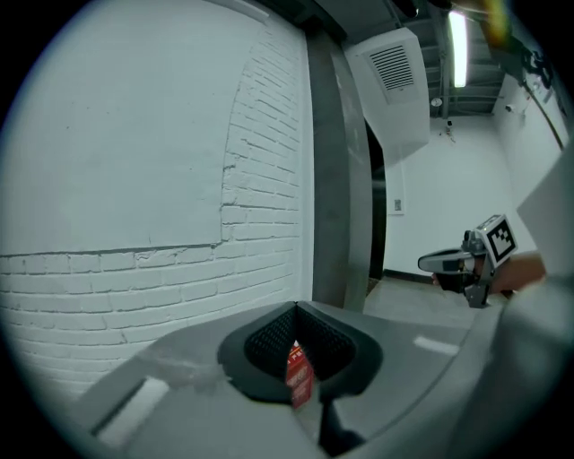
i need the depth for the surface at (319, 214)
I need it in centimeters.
about 66.6 cm
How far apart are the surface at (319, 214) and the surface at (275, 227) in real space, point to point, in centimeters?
about 23.8 cm
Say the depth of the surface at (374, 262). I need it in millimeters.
about 2160 mm
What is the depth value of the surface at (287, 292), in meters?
about 0.641 m
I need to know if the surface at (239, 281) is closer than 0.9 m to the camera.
yes
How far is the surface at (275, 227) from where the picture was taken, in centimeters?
about 57.6 cm
